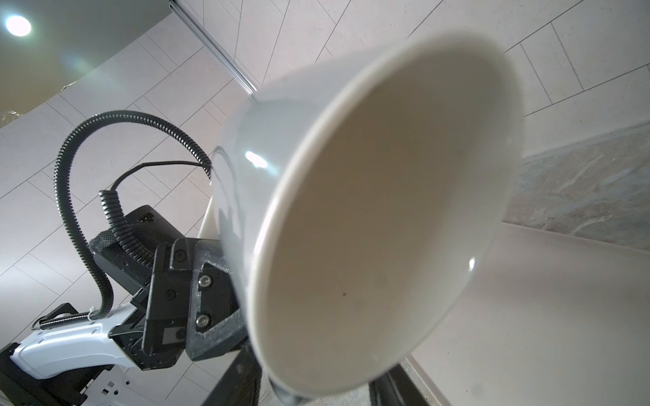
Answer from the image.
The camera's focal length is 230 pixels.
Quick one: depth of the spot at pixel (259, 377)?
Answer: 78 millimetres
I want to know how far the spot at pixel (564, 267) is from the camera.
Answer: 296 millimetres
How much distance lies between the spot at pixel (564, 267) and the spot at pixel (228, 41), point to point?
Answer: 976 millimetres
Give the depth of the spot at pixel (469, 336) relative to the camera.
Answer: 325 millimetres
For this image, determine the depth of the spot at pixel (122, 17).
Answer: 654 millimetres
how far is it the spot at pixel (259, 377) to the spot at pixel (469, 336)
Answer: 362 millimetres
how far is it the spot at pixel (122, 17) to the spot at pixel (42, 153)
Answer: 420 millimetres
